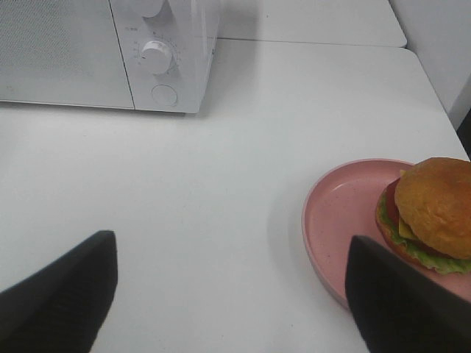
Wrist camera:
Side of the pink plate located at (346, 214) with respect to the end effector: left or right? right
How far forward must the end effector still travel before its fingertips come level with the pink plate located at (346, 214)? 11 in
